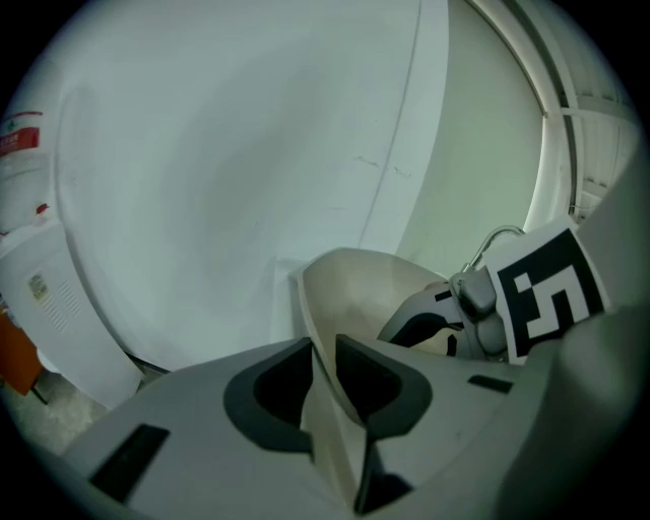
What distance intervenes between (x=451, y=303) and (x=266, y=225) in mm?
276

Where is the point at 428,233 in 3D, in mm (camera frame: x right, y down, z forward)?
(346, -92, 456)

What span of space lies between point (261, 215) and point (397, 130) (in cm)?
29.0

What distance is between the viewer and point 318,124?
196mm

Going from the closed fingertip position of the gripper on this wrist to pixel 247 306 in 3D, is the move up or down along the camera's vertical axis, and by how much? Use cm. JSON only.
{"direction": "down", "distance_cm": 5.3}

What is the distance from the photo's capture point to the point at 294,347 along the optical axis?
0.276ft

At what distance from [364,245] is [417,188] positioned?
0.537 feet

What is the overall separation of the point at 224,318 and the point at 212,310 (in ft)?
0.12

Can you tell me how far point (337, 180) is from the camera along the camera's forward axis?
0.797 ft

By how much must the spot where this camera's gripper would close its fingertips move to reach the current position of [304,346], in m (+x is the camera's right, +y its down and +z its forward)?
(-0.021, 0.001, -0.022)

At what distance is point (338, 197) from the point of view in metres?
0.26

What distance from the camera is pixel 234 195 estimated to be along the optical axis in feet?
0.73

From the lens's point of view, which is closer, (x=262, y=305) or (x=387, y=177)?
(x=387, y=177)

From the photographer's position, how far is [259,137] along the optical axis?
0.19 meters

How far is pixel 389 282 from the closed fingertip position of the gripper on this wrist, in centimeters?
18.7

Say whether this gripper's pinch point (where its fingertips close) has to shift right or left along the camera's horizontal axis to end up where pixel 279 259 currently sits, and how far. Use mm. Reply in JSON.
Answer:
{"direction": "left", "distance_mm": 95}

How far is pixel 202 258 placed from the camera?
25.7 cm

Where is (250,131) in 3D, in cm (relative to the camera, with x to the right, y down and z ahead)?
(-11.6, -20.1, 18.2)

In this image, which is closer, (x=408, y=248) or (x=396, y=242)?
(x=396, y=242)

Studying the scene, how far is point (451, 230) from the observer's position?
0.47 meters

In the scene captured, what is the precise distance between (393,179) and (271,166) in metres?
0.22

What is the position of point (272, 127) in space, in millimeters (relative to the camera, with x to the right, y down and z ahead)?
(-81, -206, 187)

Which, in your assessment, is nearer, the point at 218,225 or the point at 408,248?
the point at 218,225

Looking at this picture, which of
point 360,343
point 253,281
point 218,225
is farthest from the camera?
point 253,281

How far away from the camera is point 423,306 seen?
12.6 cm

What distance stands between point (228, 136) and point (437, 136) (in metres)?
0.39

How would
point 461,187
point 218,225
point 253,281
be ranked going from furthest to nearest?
point 461,187, point 253,281, point 218,225
